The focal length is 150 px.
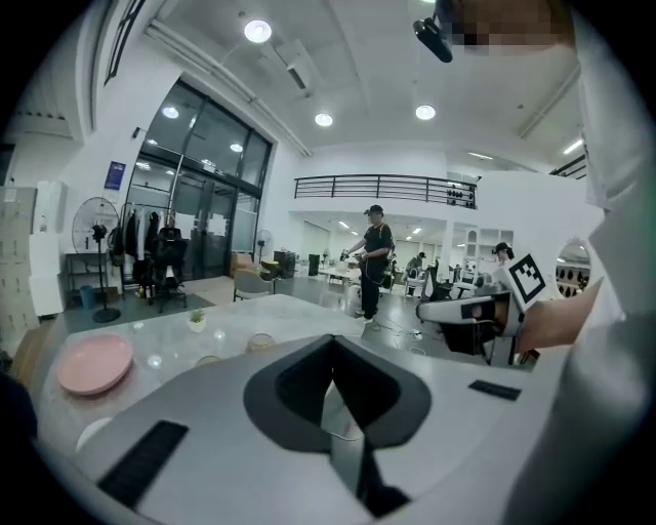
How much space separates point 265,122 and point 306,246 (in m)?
4.879

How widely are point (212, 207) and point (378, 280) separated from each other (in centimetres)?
406.0

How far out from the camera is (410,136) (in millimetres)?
3696

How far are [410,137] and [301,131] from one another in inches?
141.87

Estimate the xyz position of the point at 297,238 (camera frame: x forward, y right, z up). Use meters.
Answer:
(6.162, -1.352, 0.932)

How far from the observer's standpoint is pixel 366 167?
14.950 ft

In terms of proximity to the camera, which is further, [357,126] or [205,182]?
[357,126]

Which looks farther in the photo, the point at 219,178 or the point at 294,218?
the point at 294,218

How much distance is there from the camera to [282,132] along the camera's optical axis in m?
4.163

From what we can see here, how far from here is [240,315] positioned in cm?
64.1

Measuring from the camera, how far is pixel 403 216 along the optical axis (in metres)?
4.228

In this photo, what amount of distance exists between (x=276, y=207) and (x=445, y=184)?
17.694 ft

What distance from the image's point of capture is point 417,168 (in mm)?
3991

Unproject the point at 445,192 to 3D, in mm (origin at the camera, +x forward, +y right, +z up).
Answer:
(3775, 3412, 2065)

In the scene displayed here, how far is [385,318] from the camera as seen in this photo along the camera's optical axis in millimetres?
2622

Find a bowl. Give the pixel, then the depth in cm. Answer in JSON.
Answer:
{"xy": [260, 341], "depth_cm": 45.0}

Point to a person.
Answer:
(373, 255)

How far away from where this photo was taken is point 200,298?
2.131 meters
